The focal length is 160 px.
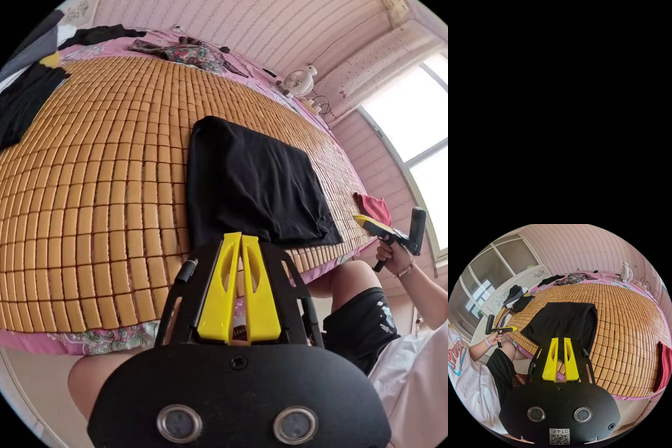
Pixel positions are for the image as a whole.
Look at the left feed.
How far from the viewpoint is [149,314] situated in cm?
18.8

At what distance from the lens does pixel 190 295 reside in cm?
7.5

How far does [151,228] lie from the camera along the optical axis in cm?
23.7

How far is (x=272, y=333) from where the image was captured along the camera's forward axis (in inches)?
2.21

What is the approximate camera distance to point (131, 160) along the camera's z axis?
262mm

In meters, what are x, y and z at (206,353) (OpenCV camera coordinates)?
(-0.008, 0.045, 0.046)

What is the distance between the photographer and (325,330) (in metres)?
0.368

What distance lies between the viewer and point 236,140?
0.365 meters

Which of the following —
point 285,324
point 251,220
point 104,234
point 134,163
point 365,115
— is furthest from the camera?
point 365,115

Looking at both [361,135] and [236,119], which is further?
[361,135]

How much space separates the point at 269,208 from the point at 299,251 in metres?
0.123

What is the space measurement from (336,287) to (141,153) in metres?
0.695

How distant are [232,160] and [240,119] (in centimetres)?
25.1

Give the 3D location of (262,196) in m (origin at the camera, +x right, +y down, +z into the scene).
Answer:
(0.088, -0.064, 0.366)

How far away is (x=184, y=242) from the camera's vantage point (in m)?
0.251

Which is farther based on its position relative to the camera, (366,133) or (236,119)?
(366,133)

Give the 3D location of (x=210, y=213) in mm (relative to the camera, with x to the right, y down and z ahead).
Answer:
(-24, -19, 287)

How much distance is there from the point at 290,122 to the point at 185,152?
68.0 cm

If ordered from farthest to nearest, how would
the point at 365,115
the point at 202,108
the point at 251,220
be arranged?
the point at 365,115 → the point at 202,108 → the point at 251,220

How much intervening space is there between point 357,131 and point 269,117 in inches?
65.29

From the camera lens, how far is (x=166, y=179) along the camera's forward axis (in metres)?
0.281

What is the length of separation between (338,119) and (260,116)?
5.627 ft
